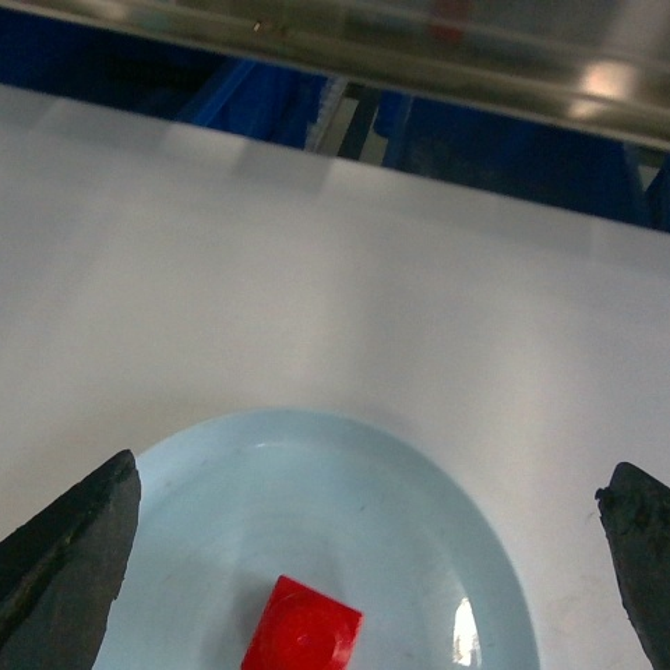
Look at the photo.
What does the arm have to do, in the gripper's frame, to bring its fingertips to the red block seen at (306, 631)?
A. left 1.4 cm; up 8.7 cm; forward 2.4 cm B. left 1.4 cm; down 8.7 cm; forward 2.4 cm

B.

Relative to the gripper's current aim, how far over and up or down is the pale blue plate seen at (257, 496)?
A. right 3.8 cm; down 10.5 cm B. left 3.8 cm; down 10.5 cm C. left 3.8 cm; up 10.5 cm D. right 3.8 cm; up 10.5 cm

B.

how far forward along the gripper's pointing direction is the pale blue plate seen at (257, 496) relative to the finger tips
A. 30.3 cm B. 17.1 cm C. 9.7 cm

C.

